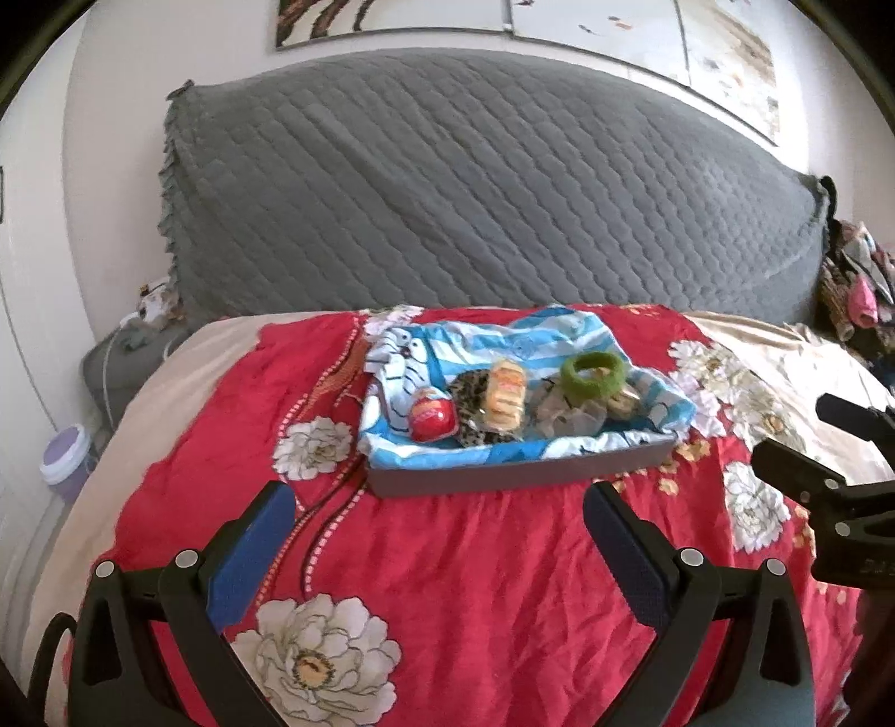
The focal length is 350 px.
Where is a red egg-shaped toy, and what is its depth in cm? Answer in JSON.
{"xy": [433, 412], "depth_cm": 32.4}
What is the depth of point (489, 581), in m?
0.225
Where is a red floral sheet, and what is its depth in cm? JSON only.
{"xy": [483, 609], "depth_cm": 20.6}
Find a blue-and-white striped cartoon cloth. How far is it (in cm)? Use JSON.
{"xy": [411, 357], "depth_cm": 43.1}
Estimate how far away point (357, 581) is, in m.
0.226
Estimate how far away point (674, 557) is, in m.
0.064
